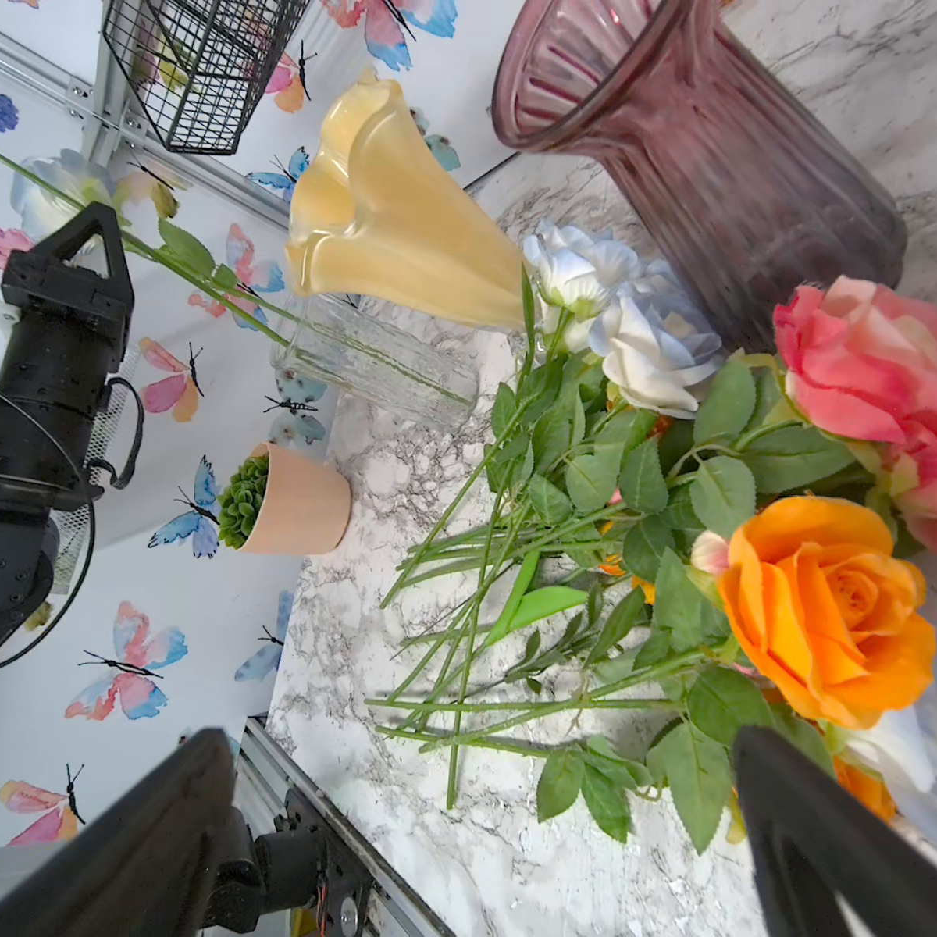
Input: Does the end effector need a leftward or rightward shift to align with the pink rose at [880, 379]? Use a full sentence.
Output: In this image, the pink rose at [880, 379] sits on the gripper's right.
Input: Do I correct left or right to get aligned with the orange rose at [822, 600]? Use a full sentence.
Output: Horizontally, the orange rose at [822, 600] is offset from the gripper to the right.
Input: I'm the arm. In my wrist camera, how far is the pink rose at [880, 379] above or below where I'm pointing? Use a full sentence.
Output: Looking through the wrist camera, the vertical separation between the gripper's forward line and the pink rose at [880, 379] is 2.6 centimetres up.
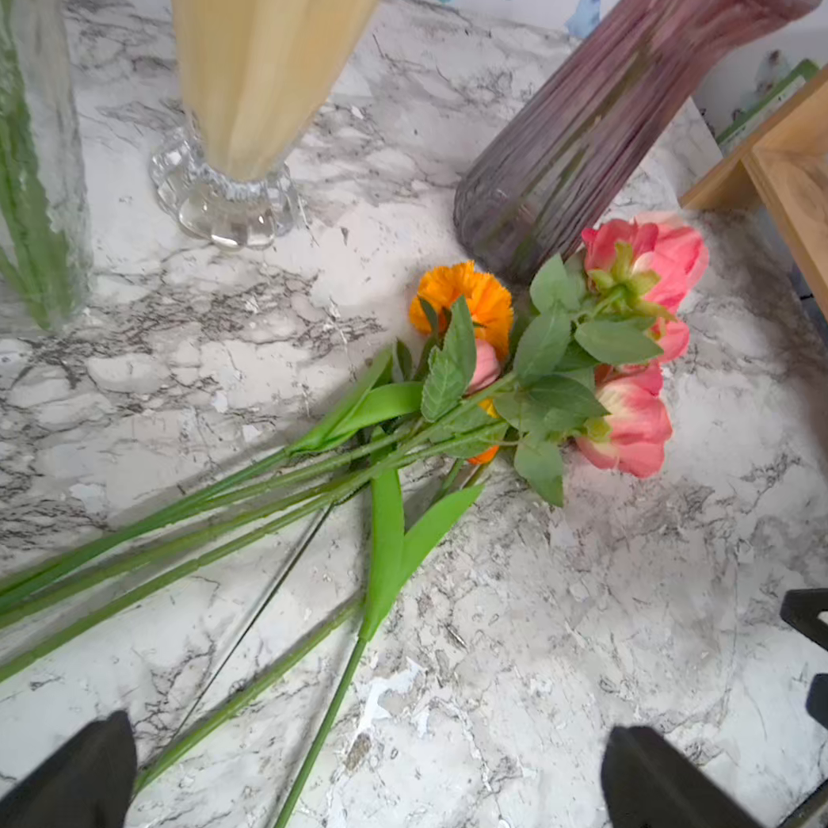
Input: Does the end effector need a leftward or rightward shift to align with the marigold at [457, 280]? Use a full sentence.
Output: In this image, the marigold at [457, 280] sits on the gripper's right.
Input: I'm the arm. In my wrist camera, how far is the marigold at [457, 280] above or below where I'm pointing? Use a full sentence.
Output: Looking through the wrist camera, the vertical separation between the gripper's forward line and the marigold at [457, 280] is 2.1 centimetres up.
